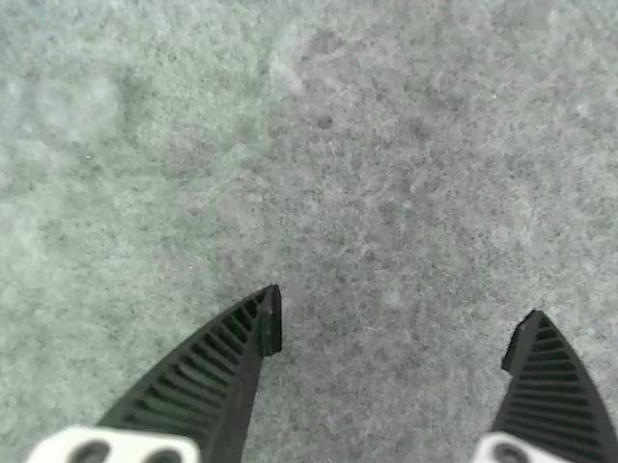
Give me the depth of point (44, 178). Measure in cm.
That's 12.8 cm.

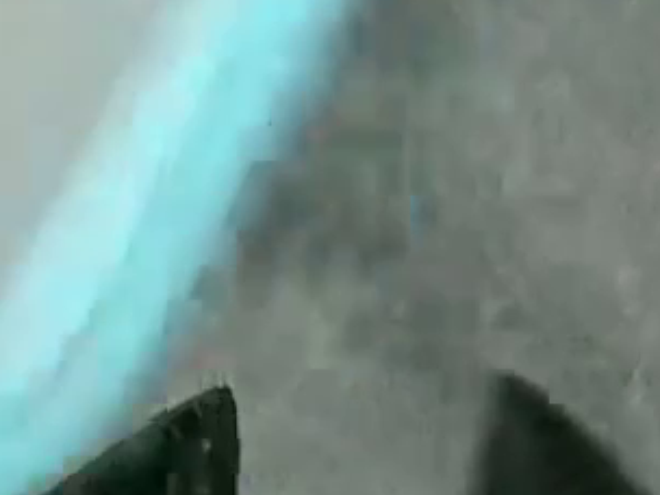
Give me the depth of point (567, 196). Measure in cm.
That's 20.0 cm.

